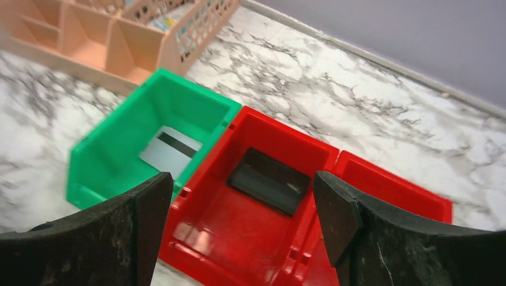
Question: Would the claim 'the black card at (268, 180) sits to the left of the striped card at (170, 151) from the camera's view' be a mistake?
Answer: Yes

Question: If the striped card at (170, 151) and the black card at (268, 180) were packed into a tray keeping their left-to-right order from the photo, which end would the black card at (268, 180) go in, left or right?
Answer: Right

